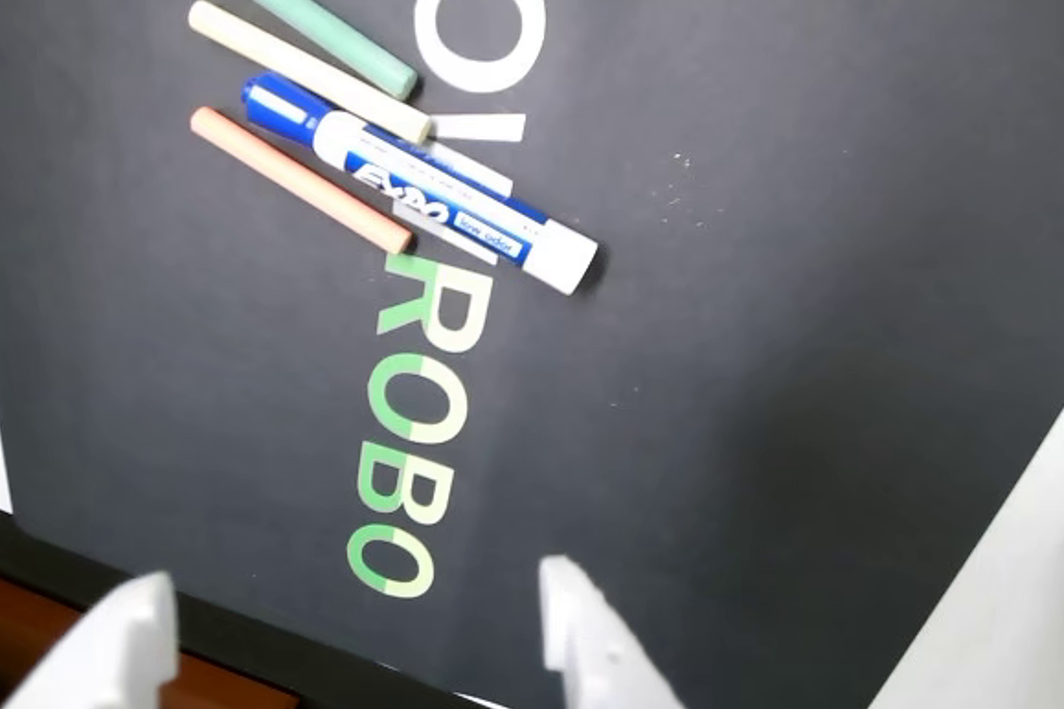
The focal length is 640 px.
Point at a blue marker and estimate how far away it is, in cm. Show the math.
Location: (552, 254)
Opposite edges: (247, 86), (584, 270)
Apparent size = sqrt((584 - 247)^2 + (270 - 86)^2) = 384 px
Actual size ≈ 11.6 cm
Depth = focal length * actual size / apparent size = 640 * 11.6 / 384 = 19.3 cm
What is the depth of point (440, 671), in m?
0.293
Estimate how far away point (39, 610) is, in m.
1.244
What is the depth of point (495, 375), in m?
0.231
